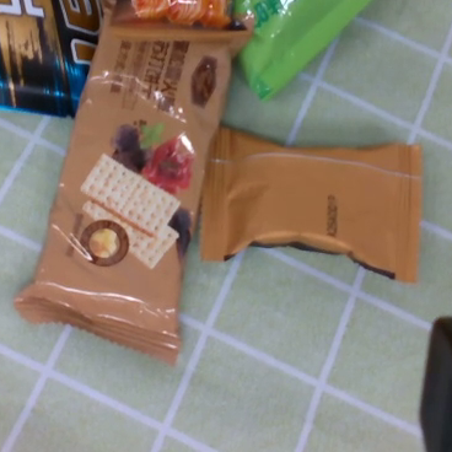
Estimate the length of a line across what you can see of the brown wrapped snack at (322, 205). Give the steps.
Actual span ≈ 8.4 cm
Edges: (202, 194), (420, 214)
Apparent span = √((420 − 202)² + (214 − 194)²) = 219 px
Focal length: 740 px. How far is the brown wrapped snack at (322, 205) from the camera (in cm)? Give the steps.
Distance = focal length × actual span / apparent span = 740 × 8.4 / 219 = 28.4 cm
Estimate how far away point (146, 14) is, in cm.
28.0
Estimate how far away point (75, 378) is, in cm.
26.6
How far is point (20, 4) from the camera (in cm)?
28.2
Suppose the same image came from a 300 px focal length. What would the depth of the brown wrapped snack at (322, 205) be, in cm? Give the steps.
Distance = focal length × actual span / apparent span = 300 × 8.4 / 219 = 11.5 cm
